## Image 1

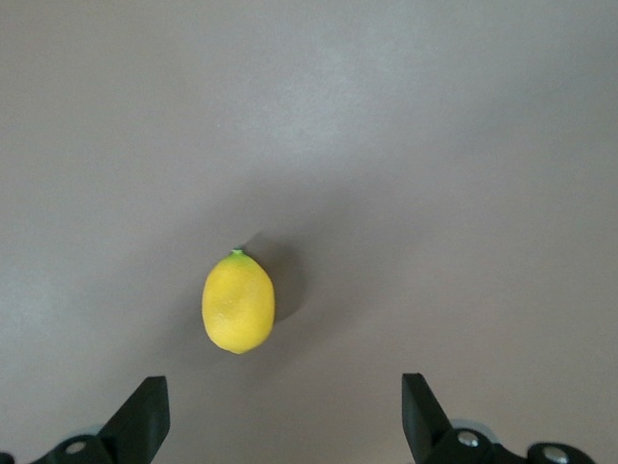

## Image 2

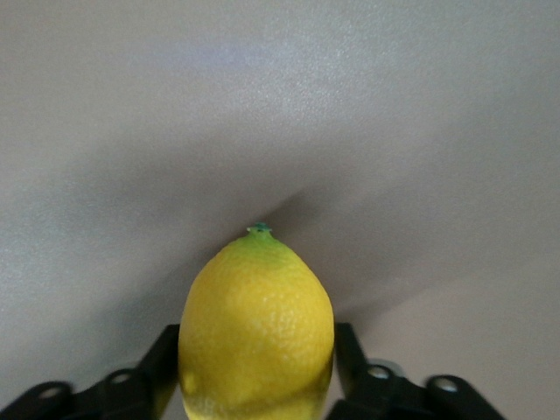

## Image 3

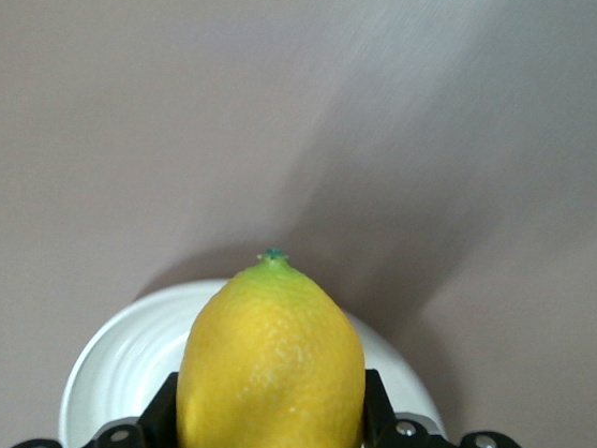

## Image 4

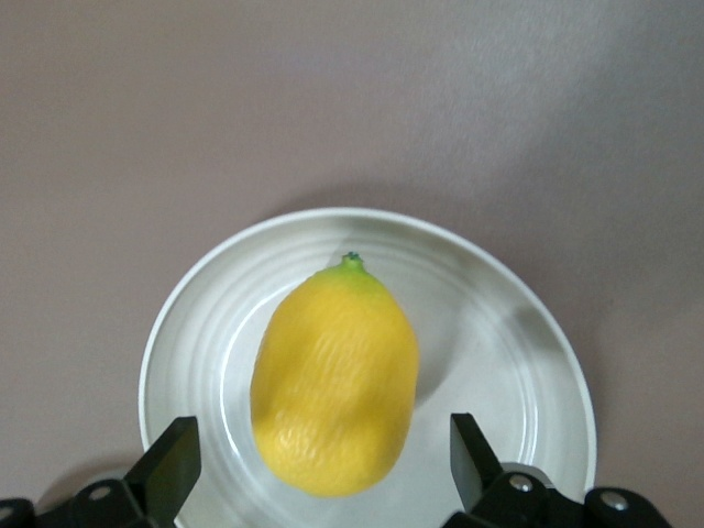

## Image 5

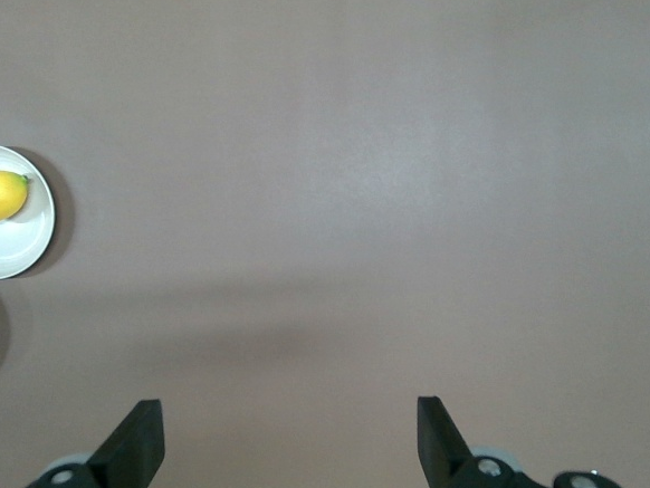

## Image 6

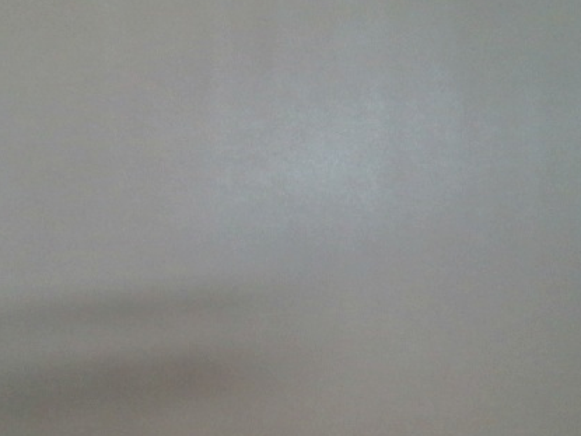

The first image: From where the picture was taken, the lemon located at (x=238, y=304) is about 13.0 inches away.
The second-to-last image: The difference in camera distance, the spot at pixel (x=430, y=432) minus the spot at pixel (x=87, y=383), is -20.9 inches.
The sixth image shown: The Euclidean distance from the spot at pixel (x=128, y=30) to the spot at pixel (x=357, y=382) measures 19.0 inches.
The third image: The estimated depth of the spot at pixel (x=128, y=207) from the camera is 8.4 inches.
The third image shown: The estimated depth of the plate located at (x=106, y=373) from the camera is 8.2 inches.
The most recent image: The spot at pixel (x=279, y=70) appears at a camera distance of 24.6 inches.
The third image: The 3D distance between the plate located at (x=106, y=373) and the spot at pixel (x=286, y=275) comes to 5.3 inches.
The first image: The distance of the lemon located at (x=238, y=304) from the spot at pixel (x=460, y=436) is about 9.7 inches.
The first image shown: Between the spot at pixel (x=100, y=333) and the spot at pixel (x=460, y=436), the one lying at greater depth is the spot at pixel (x=100, y=333).
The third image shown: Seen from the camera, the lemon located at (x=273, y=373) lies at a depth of 4.3 inches.
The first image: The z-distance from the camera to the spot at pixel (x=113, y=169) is 14.4 inches.
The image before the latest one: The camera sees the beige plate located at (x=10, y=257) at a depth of 25.3 inches.
